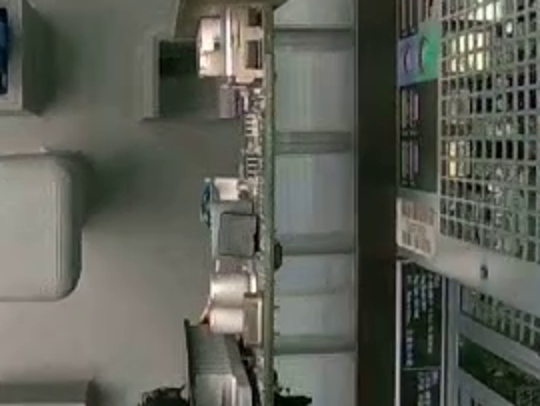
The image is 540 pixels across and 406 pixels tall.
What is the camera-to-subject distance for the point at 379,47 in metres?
0.294

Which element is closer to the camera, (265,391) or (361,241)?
(265,391)

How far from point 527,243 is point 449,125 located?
0.193ft

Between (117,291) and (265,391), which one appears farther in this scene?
(117,291)

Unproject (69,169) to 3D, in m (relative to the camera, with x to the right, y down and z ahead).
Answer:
(-0.041, -0.007, 0.159)

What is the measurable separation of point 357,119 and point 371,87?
0.013 metres

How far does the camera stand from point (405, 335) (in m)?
0.305

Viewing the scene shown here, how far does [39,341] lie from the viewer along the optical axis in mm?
293

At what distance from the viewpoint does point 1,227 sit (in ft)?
0.500

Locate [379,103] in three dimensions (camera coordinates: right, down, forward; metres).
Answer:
(0.039, -0.037, 0.296)

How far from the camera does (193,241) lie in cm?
30.2

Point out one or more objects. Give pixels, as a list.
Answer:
- gpu (239, 283)

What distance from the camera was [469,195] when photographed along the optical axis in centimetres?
24.0

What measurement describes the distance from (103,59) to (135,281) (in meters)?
0.085

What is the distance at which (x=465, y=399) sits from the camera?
295mm

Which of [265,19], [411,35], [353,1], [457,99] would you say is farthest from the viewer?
[353,1]

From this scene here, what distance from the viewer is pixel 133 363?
300 millimetres

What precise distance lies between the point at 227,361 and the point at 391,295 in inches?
6.42
